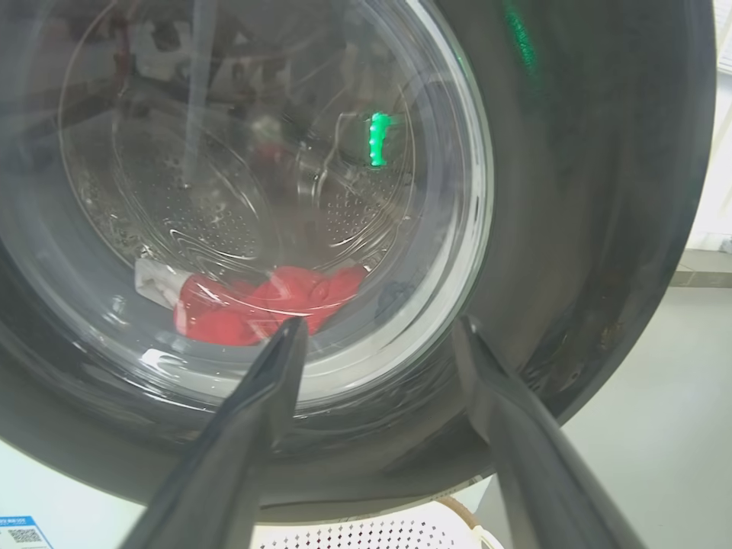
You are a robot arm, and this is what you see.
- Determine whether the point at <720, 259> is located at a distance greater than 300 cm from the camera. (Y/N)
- N.
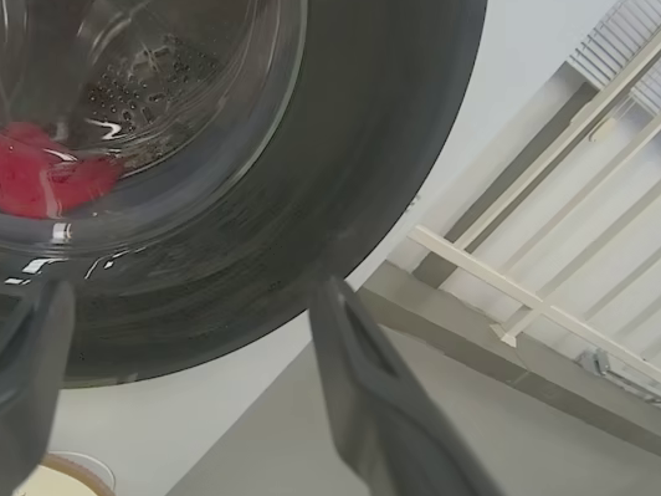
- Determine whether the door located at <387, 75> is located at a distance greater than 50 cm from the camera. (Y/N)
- N.
